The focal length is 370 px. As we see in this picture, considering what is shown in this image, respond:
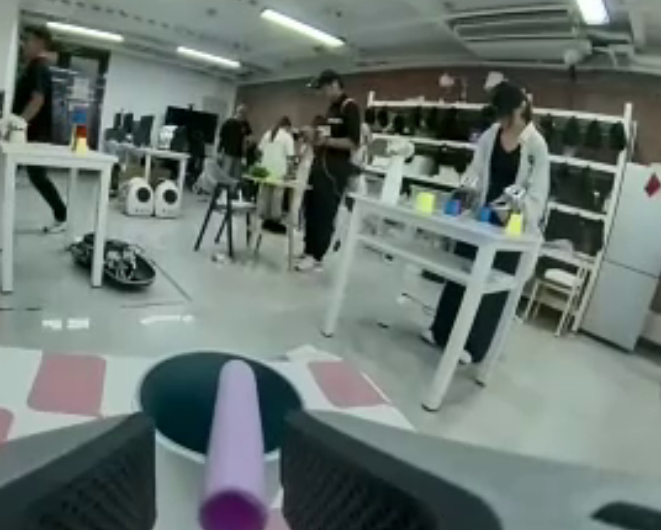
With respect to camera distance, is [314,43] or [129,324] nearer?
[129,324]

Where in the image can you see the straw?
(233, 469)

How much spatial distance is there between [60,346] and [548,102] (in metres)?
4.75

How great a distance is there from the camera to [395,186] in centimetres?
202.3

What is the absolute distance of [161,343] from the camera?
1514 mm

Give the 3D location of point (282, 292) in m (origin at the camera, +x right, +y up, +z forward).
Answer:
(-0.319, -0.187, 2.539)

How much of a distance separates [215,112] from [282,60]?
130.1cm

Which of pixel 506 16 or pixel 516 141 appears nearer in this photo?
pixel 516 141

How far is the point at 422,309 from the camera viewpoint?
9.561ft

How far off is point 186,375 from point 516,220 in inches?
72.39

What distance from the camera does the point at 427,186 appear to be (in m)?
4.39

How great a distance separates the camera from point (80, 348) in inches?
49.90

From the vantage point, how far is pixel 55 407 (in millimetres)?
245

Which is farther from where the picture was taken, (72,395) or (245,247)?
(245,247)

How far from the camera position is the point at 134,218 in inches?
133.26

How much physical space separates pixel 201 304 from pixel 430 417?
4.231ft

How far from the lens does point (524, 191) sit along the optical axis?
1785 millimetres

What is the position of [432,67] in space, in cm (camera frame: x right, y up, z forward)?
(138.4, 240.7, 445.4)

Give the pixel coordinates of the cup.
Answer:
(186,481)
